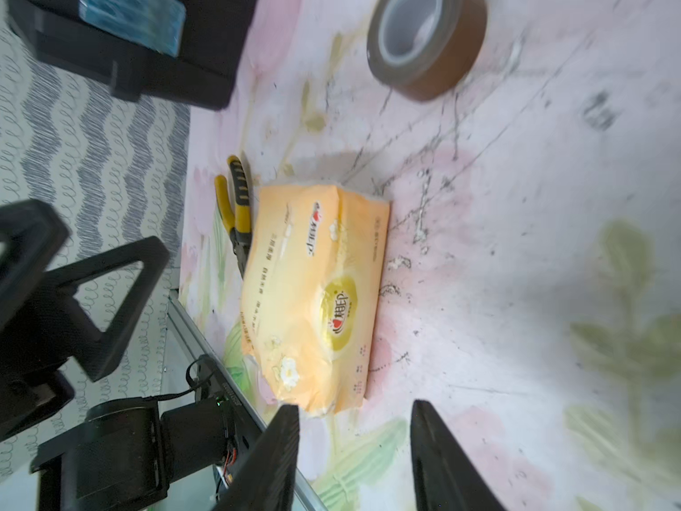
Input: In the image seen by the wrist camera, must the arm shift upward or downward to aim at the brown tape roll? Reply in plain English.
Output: In the picture, up.
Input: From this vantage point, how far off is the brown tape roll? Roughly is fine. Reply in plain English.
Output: 141 mm.
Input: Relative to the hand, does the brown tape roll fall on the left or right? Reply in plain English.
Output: I'd say right.
